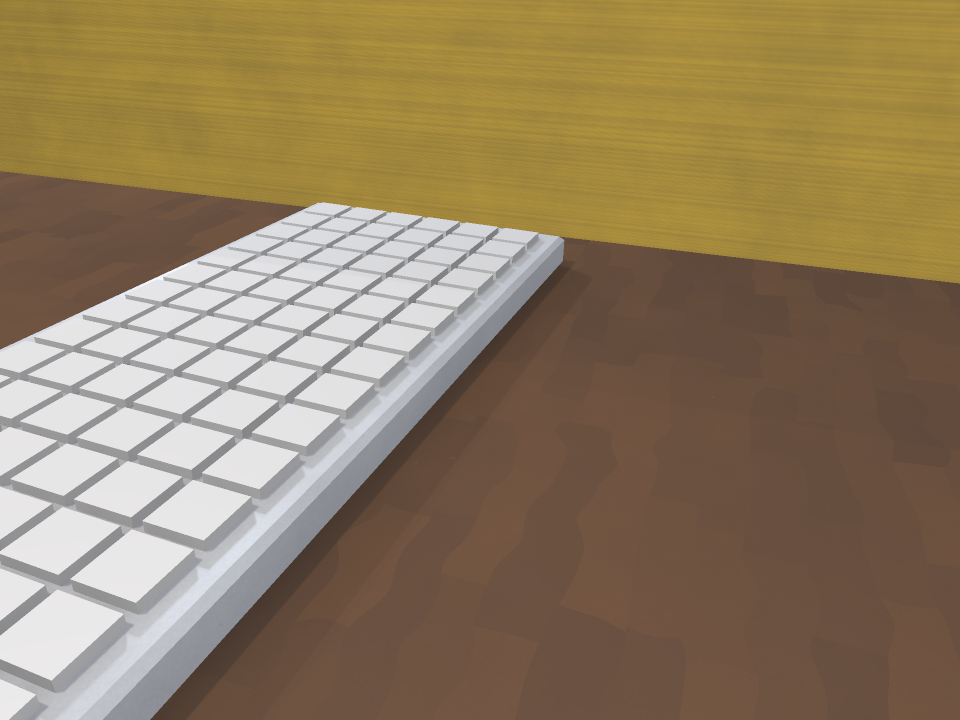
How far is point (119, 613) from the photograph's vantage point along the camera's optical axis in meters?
0.14

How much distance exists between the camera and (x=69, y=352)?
24.0 cm

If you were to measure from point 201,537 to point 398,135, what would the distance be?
0.55 meters

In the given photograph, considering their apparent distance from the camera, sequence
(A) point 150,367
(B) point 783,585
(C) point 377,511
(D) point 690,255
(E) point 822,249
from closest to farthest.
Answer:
(B) point 783,585, (C) point 377,511, (A) point 150,367, (D) point 690,255, (E) point 822,249

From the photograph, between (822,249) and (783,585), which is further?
(822,249)

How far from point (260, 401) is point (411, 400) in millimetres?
42

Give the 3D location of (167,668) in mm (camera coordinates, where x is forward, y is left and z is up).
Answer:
(142, 57, -56)

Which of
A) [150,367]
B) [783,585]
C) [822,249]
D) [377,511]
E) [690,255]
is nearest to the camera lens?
[783,585]

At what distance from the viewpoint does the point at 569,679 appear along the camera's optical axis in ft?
0.50

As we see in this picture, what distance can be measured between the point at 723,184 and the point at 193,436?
1.640 ft

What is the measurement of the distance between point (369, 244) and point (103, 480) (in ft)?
0.57

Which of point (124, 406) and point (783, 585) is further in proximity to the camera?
point (124, 406)

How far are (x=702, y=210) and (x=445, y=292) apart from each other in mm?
386

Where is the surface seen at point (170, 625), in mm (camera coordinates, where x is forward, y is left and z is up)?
(144, 57, -49)

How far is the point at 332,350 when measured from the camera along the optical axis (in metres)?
0.24

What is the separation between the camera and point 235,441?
0.20 meters

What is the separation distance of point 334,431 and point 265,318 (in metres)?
0.08

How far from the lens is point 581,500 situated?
0.20 meters

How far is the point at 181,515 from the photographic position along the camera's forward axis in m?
0.17

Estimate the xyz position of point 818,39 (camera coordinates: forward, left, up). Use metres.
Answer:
(0.536, -0.232, 0.220)

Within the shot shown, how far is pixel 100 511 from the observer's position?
0.558ft

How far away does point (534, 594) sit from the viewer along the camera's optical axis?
0.17 m
